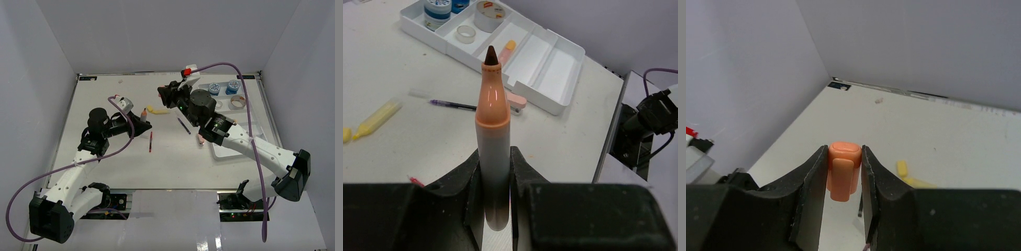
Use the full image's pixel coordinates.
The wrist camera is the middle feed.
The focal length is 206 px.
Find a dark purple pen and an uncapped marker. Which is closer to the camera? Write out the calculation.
Dark purple pen: pixel (453, 104), depth ≈ 43.2 cm
Uncapped marker: pixel (493, 136), depth ≈ 8.4 cm
Depths: 8.4 < 43.2
Answer: uncapped marker
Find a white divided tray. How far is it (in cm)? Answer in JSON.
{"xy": [563, 88], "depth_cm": 56.2}
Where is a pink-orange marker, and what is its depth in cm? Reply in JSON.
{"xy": [508, 50], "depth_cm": 55.3}
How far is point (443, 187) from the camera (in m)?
0.075
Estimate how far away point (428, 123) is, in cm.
40.0
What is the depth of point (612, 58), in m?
0.712
